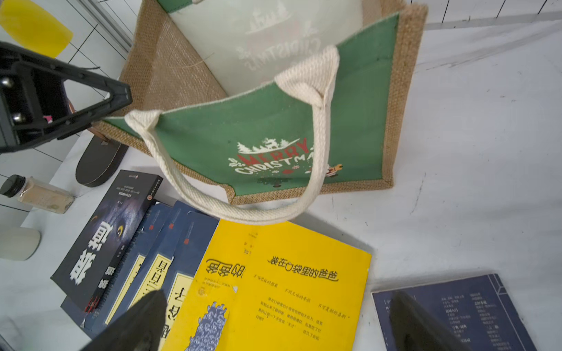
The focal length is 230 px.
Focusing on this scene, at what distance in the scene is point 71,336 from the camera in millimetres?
383

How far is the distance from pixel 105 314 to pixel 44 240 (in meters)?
0.333

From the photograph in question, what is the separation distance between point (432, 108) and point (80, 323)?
61.0 cm

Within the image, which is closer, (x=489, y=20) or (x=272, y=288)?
(x=272, y=288)

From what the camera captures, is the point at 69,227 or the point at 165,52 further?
the point at 69,227

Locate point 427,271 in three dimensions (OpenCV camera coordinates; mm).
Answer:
(172, 105, 275)

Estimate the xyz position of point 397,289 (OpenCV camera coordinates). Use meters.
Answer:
(0.128, 0.118, 0.259)

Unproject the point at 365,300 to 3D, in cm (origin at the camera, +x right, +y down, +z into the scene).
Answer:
(10.2, 14.1, 28.2)

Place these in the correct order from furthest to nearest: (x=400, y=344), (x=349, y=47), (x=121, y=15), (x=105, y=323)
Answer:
(x=121, y=15) → (x=105, y=323) → (x=349, y=47) → (x=400, y=344)

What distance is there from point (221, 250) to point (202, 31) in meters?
0.276

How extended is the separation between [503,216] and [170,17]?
0.460m

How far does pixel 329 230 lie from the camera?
1.073ft

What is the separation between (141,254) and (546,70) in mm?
634

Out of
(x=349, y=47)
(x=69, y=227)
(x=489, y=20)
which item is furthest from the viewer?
(x=69, y=227)

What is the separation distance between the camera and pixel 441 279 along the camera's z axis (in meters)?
0.268

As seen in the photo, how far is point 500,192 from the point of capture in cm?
28.3

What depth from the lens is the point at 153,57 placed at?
0.256 m

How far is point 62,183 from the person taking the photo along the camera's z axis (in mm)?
568

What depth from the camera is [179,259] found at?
0.325m

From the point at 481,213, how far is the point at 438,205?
1.72 inches

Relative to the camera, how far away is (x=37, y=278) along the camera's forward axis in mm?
461

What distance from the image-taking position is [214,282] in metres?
0.302
